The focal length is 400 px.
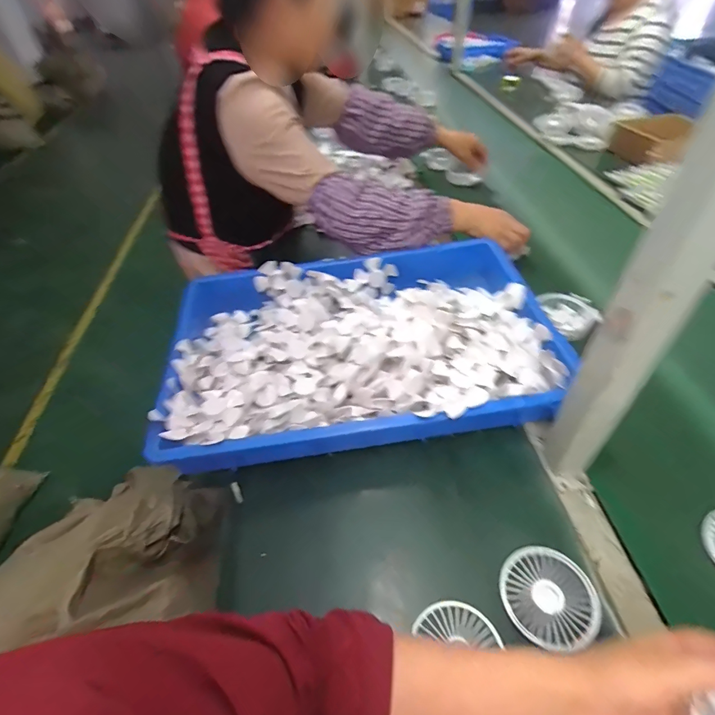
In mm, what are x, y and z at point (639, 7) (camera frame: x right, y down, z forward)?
(1053, -1306, 1511)

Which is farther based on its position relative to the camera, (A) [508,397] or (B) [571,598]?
(A) [508,397]

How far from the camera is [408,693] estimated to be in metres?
0.309

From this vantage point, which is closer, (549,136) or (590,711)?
(590,711)

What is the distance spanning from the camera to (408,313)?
58.2cm

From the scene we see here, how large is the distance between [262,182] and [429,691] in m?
0.741

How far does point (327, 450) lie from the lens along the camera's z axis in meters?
0.533

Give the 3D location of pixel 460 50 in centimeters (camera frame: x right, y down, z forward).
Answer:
(47.3, -141.5, 186.7)

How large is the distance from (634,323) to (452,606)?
1.045ft

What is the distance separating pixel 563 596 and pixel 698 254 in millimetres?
337

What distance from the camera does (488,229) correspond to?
2.556ft

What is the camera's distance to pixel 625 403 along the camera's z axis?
40.7 cm

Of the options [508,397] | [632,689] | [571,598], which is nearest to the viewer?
[632,689]

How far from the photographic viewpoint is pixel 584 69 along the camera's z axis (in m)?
1.670

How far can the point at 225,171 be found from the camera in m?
0.848

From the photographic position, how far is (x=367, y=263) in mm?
731

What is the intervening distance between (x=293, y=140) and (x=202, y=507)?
2.962ft

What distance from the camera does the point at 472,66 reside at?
6.347 ft

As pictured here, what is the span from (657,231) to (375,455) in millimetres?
387

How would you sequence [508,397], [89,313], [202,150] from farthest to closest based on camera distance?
[89,313]
[202,150]
[508,397]

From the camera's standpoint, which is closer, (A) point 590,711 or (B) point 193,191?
(A) point 590,711

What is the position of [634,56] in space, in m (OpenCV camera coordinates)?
(1.007, -1.094, 1.471)

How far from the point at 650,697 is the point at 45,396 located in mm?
2258
